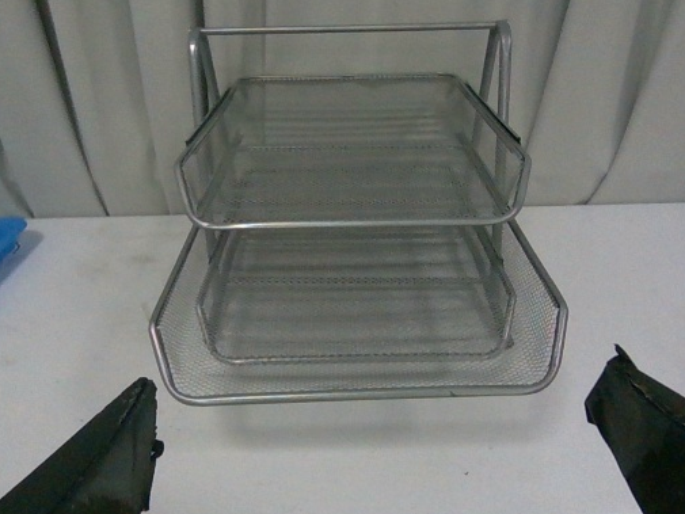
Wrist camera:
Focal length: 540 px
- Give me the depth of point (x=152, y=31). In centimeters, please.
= 58.1
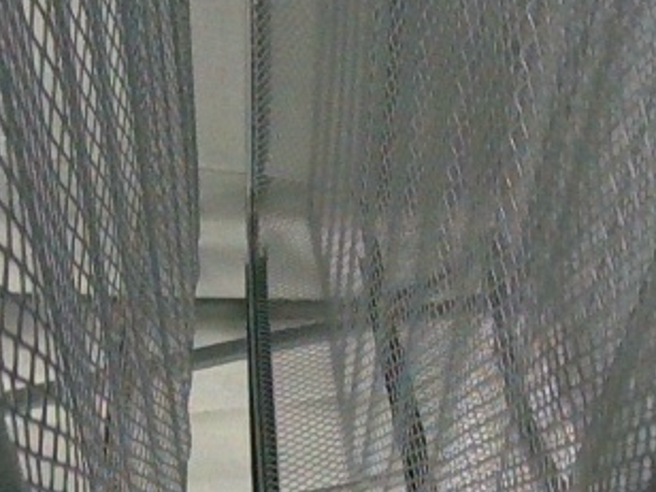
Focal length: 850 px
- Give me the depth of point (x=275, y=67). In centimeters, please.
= 34.3
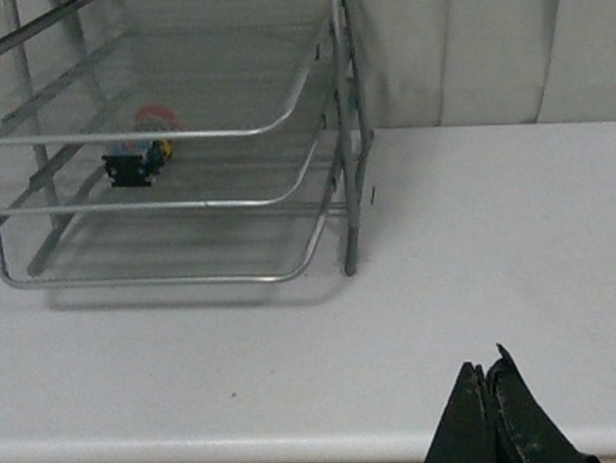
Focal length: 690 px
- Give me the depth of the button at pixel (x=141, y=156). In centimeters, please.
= 55.9
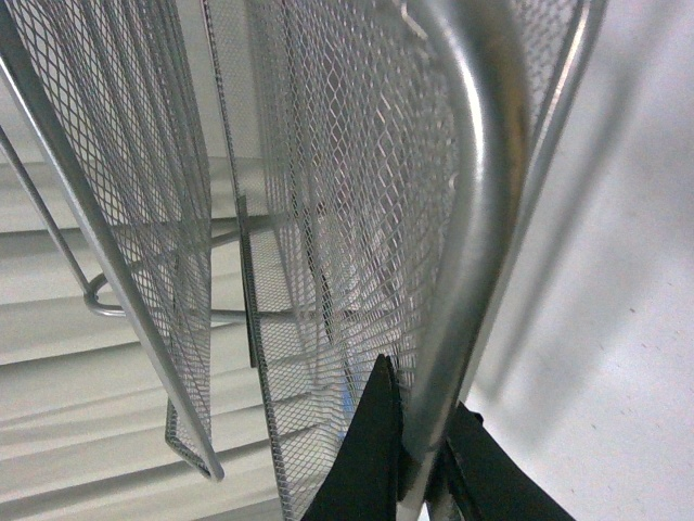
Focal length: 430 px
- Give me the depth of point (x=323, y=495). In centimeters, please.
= 6.2
